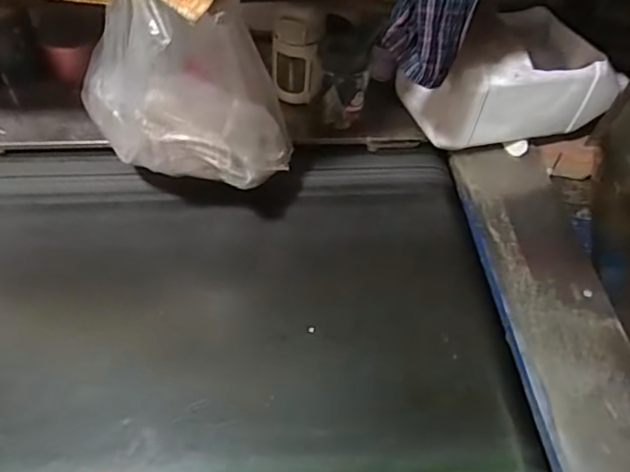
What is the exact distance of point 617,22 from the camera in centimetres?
83.0

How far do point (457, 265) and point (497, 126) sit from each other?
210 millimetres

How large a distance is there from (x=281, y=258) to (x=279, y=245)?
0.065ft

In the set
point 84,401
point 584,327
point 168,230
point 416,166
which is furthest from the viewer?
point 416,166

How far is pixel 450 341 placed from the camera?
1.986 feet

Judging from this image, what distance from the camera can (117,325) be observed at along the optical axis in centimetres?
59.4

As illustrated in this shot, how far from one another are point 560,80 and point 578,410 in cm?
40.9

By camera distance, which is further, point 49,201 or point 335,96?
point 335,96

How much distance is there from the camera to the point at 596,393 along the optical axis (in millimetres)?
567

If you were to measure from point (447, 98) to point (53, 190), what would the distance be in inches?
21.35

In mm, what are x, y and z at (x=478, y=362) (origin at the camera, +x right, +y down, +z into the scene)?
(181, 141, 595)

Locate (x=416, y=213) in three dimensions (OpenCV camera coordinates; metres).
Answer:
(0.136, -0.030, 0.722)

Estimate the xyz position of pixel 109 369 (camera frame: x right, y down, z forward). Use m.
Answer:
(-0.220, 0.143, 0.556)

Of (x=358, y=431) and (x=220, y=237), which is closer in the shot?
(x=358, y=431)

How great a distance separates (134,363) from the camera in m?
0.565

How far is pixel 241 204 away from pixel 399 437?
0.349m

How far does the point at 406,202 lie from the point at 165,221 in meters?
0.325

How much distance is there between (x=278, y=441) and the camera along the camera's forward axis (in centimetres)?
52.8

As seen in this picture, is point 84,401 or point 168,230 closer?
point 84,401

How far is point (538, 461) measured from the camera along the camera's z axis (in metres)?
0.538

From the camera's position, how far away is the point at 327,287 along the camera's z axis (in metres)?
0.629

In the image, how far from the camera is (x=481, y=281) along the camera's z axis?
0.660 m

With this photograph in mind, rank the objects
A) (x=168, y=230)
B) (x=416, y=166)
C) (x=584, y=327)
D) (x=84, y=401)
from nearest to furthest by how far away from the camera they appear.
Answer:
1. (x=84, y=401)
2. (x=584, y=327)
3. (x=168, y=230)
4. (x=416, y=166)
